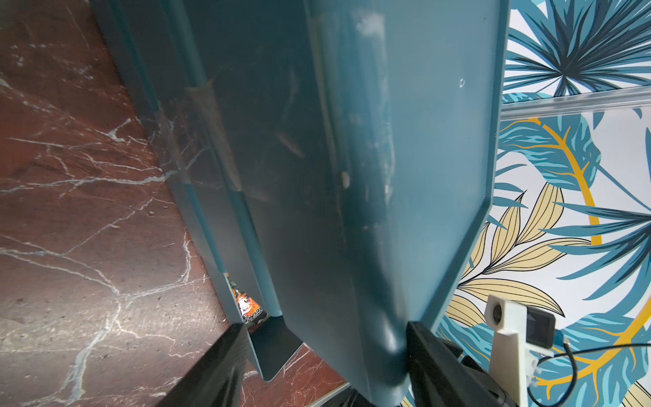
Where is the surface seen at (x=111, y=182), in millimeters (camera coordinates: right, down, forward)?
(-176, -15, 188)

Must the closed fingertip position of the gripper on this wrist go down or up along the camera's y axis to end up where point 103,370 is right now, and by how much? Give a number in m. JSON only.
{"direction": "down", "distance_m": 0.088}

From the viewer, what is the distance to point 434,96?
3.80 inches

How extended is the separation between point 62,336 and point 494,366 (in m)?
0.40

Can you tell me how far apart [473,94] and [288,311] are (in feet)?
0.52

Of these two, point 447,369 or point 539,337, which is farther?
point 539,337

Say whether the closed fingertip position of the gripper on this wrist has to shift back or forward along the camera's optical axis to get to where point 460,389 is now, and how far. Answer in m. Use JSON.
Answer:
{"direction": "back", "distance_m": 0.034}

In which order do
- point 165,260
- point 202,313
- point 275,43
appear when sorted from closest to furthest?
point 275,43 < point 165,260 < point 202,313

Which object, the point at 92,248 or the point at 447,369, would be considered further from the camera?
the point at 92,248

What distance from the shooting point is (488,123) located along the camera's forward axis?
16.7 cm

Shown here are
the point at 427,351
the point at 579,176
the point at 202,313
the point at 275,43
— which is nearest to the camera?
the point at 275,43

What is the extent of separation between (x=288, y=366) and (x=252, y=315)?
0.434 feet

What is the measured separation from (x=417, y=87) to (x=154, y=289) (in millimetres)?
267

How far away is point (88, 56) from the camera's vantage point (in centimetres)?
17.0

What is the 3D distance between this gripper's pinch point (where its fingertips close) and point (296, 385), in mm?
374

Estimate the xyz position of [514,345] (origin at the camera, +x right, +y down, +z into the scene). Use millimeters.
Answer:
(194, 137, 231)

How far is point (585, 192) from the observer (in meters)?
0.55

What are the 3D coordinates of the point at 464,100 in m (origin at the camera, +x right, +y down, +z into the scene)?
(0.078, -0.053, 0.126)

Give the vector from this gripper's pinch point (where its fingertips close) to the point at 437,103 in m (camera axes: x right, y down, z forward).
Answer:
(0.050, -0.091, 0.004)

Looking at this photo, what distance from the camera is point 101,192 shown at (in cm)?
18.4

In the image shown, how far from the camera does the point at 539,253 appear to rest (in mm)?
584

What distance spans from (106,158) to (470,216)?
0.29 m

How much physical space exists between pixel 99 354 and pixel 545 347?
0.41m

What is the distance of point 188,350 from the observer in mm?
248

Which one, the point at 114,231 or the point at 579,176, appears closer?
the point at 114,231

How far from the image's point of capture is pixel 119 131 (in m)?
0.19

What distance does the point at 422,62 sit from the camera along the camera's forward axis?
8.5cm
